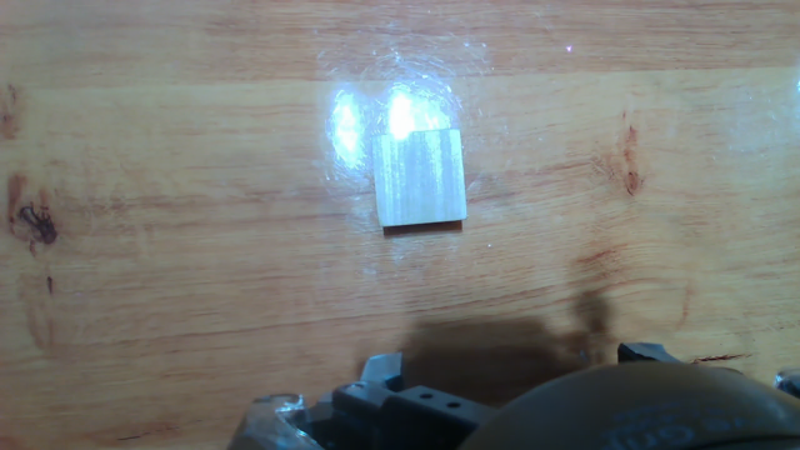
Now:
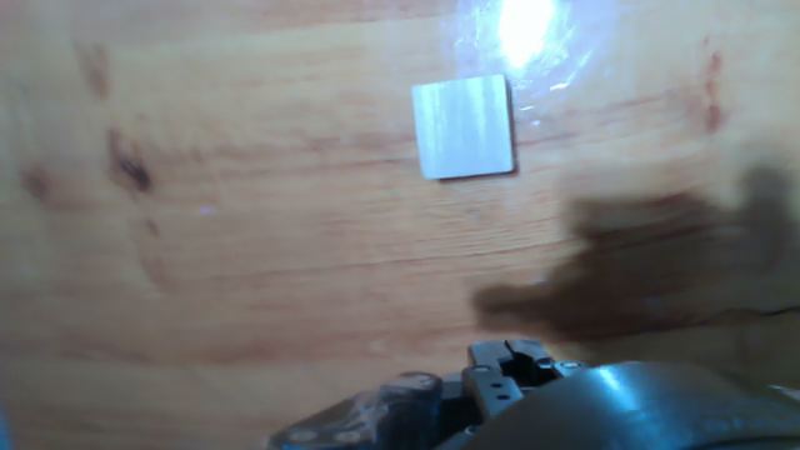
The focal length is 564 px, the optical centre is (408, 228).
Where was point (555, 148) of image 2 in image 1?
[496, 206]
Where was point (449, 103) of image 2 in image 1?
[407, 152]
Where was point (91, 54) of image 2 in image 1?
[4, 92]
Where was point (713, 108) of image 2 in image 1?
[631, 174]
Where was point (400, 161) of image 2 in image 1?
[344, 216]
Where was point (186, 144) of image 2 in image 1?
[105, 192]
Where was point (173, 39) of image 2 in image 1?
[103, 82]
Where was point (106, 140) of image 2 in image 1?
[8, 187]
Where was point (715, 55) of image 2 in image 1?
[632, 127]
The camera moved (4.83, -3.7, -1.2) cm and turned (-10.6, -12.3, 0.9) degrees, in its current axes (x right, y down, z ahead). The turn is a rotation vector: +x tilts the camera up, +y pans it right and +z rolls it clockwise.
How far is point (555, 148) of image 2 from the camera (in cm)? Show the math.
Match in image 1: (496, 206)
Lens distortion: small
Corrected for the turn = (496, 206) rotated by (10.6, 12.3, -0.9) degrees = (630, 92)
Parallax in x = 630 − 555 = 75 px
Pixels from centre = 630 − 408 = 222 px
Depth = (focal length × move right − pixels from centre × move ahead) ÷ parallax = (564 × 4.83 − 222 × (-1.2)) ÷ 75 = (2724.12 − (-266.4)) ÷ 75 = 2990.52 ÷ 75 = 39.9 cm
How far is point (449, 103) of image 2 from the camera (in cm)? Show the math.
Match in image 1: (407, 152)
Lens distortion: small
Corrected for the turn = (407, 152) rotated by (10.6, 12.3, -0.9) degrees = (531, 37)
Parallax in x = 531 − 449 = 82 px
Pixels from centre = 531 − 408 = 123 px
Depth = (focal length × move right − pixels from centre × move ahead) ÷ parallax = (564 × 4.83 − 123 × (-1.2)) ÷ 82 = (2724.12 − (-147.6)) ÷ 82 = 2871.72 ÷ 82 = 35.0 cm
